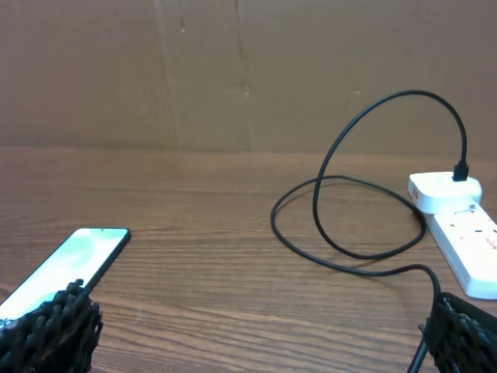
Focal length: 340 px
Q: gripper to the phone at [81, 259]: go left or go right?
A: left
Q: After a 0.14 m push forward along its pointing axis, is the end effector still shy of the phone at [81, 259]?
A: yes
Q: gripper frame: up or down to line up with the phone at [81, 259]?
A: down
